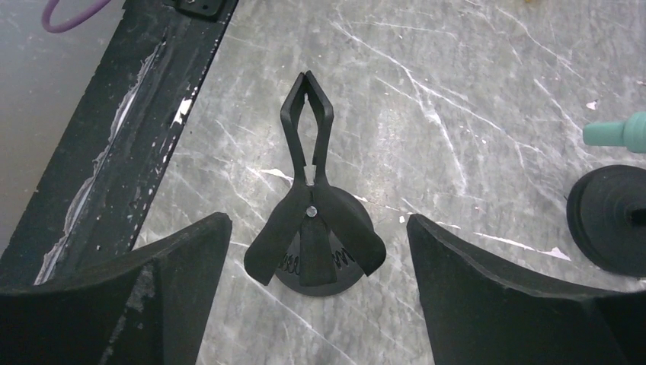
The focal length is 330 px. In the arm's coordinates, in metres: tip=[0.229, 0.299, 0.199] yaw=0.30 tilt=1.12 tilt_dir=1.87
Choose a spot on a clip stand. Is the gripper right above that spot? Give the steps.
Clip stand: pixel (317, 246)
Where the gripper would land: (316, 222)
Error right in the image ≈ 0.002 m
Error up in the image ≈ -0.012 m
Image right, in the arm's axes = (cos(yaw), sin(yaw)) = (cos(0.30), sin(0.30)) = (0.955, 0.296)
Image up, in the arm's axes = (-sin(yaw), cos(yaw)) = (-0.296, 0.955)
Move = error right × image right + error up × image up = 0.002 × (0.955, 0.296) + (-0.012) × (-0.296, 0.955) = (0.005, -0.011) m
New position = tip + move = (0.229, 0.299) + (0.005, -0.011) = (0.234, 0.288) m
Length of the move = √(0.005² + (-0.011)²) = 0.012 m
Lined up (within 0.02 m)? 0.012 < 0.02, so yes
